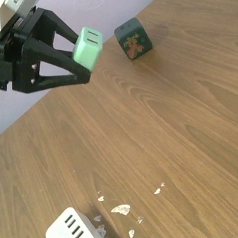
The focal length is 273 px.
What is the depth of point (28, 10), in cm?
26.6
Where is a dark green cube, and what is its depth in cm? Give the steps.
Position in the image: (133, 39)
Endpoints: (124, 23), (142, 55)
Size in the image = √((142 − 124)² + (55 − 23)²) = 37 px
True size ≈ 7.4 cm
Depth = focal length × true size / size in the image = 273 × 7.4 / 37 = 54.6 cm
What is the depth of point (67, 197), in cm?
40.7
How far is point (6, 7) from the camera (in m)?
0.260
